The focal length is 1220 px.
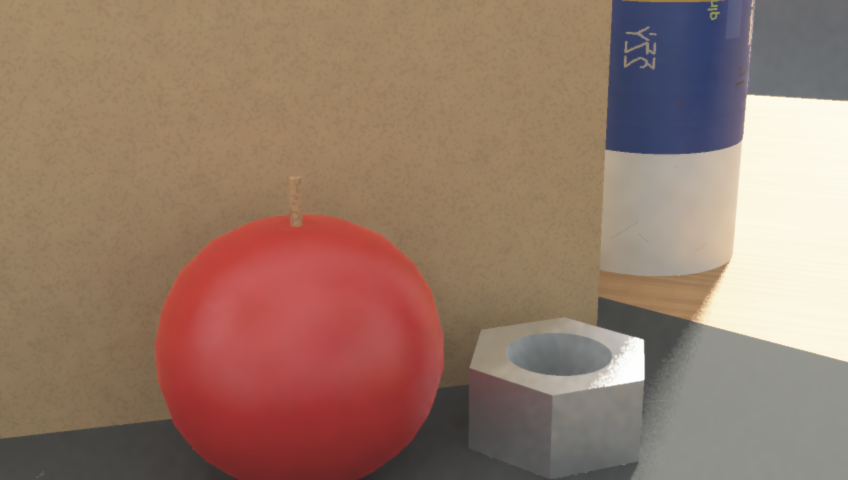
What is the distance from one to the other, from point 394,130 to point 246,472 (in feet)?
0.29

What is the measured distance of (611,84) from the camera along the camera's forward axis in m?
0.38

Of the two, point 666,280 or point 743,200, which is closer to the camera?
point 666,280

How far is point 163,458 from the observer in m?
0.28

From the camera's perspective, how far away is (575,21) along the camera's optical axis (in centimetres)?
28.9

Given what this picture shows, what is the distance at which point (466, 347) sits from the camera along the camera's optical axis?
0.31m

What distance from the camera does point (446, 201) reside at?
11.62 inches

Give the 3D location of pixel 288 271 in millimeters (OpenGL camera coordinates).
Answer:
(-27, -6, -239)

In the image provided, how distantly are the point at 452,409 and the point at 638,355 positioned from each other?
4.9 centimetres

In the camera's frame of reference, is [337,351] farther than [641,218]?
No

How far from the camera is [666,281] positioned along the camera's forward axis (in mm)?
385

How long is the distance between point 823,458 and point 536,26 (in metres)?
0.12

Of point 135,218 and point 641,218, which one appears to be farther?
point 641,218

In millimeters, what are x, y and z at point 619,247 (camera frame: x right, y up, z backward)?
(62, -2, -390)

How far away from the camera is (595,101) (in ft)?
0.97

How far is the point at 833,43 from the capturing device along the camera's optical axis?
5.279 ft

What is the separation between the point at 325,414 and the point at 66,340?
79 millimetres
